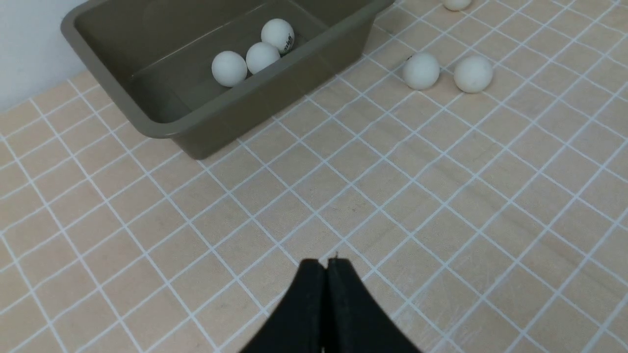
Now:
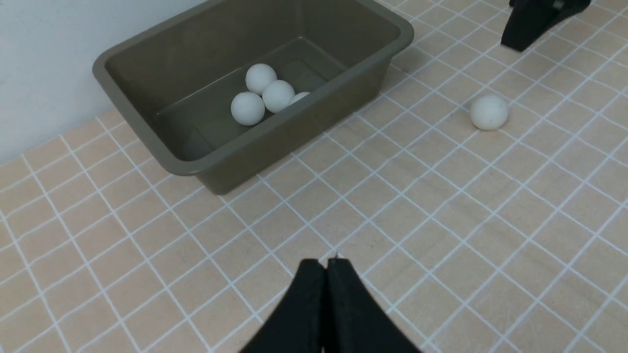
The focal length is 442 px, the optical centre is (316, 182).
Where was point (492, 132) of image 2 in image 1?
[476, 95]
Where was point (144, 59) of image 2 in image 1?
[116, 16]
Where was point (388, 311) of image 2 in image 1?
[370, 275]
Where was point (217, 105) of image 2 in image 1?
[196, 66]
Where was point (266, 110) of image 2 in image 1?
[247, 71]
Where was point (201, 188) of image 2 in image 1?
[179, 153]
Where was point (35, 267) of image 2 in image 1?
[8, 234]
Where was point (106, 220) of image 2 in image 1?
[81, 186]
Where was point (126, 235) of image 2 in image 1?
[103, 201]
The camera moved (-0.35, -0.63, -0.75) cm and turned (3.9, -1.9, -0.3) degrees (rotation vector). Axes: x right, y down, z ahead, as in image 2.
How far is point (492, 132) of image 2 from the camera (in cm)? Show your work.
In image 1: (476, 95)
Lens distortion: small
Corrected for the turn = (476, 95) rotated by (-3.9, 1.9, 0.3) degrees = (491, 126)
Shift in y = 126 - 132 = -6 px, too small to triangulate
Depth by eye ≈ 50.5 cm
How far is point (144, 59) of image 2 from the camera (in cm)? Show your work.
In image 1: (116, 16)
Lens distortion: small
Corrected for the turn = (116, 16) rotated by (-3.9, 1.9, 0.3) degrees = (138, 51)
Shift in y = 51 - 59 = -8 px, too small to triangulate
Depth by eye ≈ 51.9 cm
